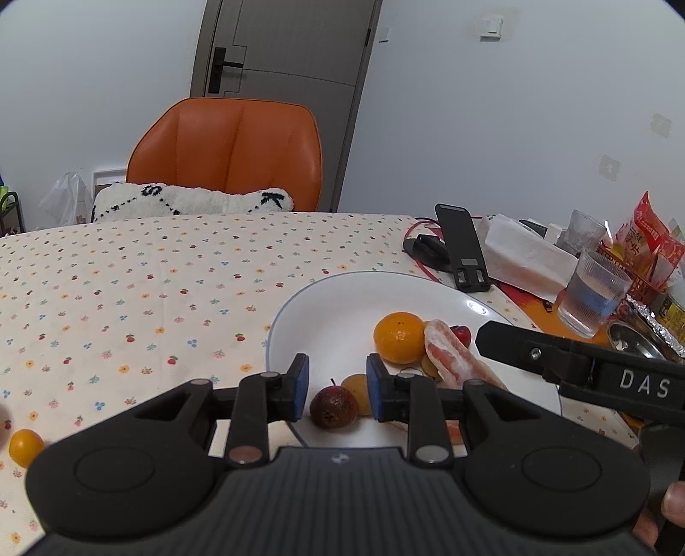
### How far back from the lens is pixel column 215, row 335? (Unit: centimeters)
Pixel column 215, row 335 sits about 22.5 centimeters away.

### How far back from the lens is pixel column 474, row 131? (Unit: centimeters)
Pixel column 474, row 131 sits about 92.2 centimeters away.

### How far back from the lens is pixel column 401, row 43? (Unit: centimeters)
Pixel column 401, row 43 sits about 114.5 centimeters away.

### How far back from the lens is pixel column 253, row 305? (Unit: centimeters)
Pixel column 253, row 305 sits about 26.3 centimeters away.

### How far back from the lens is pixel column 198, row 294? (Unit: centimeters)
Pixel column 198, row 294 sits about 26.1 centimeters away.

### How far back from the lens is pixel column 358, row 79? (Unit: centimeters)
Pixel column 358, row 79 sits about 144.7 centimeters away.

